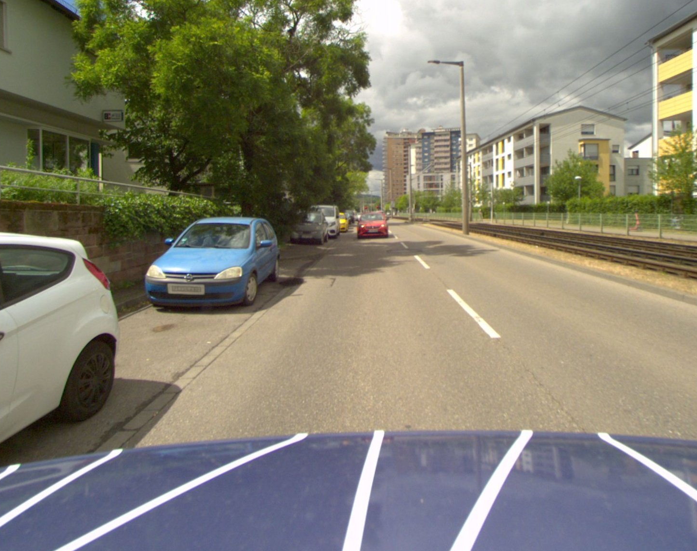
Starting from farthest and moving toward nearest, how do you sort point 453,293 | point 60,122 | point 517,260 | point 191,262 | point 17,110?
point 60,122
point 17,110
point 517,260
point 453,293
point 191,262

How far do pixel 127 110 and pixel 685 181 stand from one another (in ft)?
93.7

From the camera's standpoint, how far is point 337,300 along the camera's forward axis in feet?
27.6

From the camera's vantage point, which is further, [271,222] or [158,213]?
[271,222]

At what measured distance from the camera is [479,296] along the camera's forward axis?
795 centimetres

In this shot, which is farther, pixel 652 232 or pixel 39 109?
pixel 652 232

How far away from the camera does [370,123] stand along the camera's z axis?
43924 mm

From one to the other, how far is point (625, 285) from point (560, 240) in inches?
490

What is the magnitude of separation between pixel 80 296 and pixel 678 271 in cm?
1133

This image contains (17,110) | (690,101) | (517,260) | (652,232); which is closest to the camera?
(517,260)

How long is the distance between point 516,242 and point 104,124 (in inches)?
692

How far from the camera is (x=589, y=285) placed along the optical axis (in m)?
8.45

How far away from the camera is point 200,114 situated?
1019 centimetres

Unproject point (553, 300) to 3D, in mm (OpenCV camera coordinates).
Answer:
(3515, 402, 7313)

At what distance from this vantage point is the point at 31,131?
1391 centimetres

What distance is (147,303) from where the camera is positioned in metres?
6.90

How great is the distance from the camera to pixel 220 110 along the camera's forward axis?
32.4ft

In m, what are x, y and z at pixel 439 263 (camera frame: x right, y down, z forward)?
(2.70, -0.38, 12.53)

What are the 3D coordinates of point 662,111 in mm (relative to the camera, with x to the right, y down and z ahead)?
(23009, -11815, 28815)

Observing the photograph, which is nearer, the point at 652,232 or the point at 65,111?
the point at 65,111

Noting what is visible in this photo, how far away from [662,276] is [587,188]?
1472 inches

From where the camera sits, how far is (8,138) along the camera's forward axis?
43.9ft

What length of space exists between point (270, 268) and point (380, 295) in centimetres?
233
